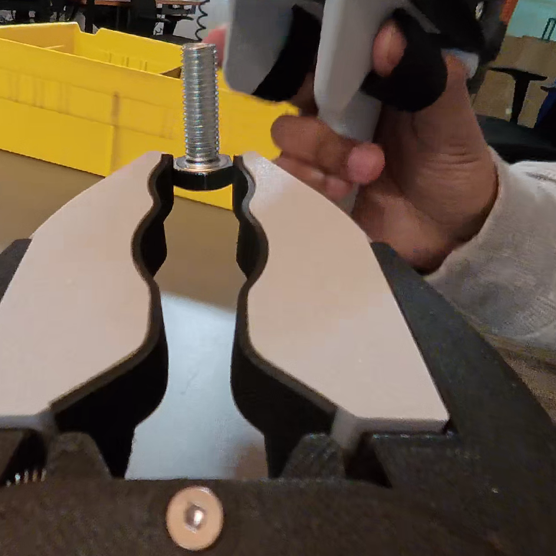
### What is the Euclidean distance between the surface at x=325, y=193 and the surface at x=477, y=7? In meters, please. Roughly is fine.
0.09

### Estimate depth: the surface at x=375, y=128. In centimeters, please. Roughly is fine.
22

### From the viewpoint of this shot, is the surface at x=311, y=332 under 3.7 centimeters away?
No

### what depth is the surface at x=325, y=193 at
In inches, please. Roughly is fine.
8

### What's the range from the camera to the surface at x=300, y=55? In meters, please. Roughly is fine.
0.20

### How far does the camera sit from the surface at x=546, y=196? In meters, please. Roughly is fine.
0.27

